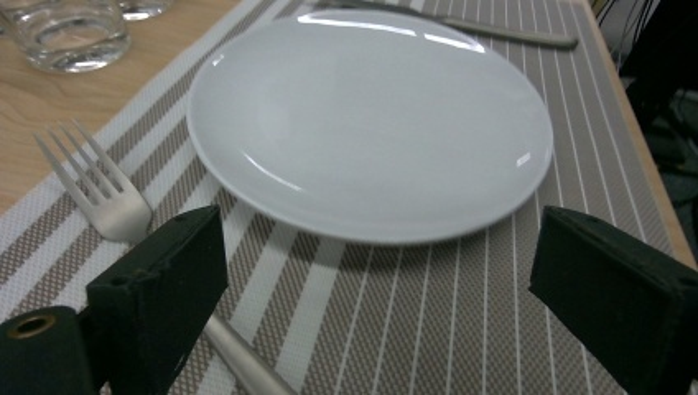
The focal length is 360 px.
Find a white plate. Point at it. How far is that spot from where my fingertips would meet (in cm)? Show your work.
Where the fingertips would meet: pixel (376, 224), depth ~ 11.2 cm
White plate: pixel (371, 129), depth ~ 20.7 cm
Forward = object depth - fingertip depth = 20.7 - 11.2 = 9.5 cm
Right of the fingertips ~ 0.5 cm
Down from the fingertips ~ -4.8 cm
Straight-line distance = sqrt(forward**2 + right**2 + down**2) = sqrt(9.5**2 + 0.5**2 + (-4.8)**2) = 10.7 cm
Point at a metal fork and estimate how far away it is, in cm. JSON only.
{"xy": [107, 198], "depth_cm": 17.3}
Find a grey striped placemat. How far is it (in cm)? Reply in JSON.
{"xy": [369, 320], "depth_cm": 14.1}
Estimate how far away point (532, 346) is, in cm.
13.8
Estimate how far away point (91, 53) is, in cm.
22.7
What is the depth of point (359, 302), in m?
0.145
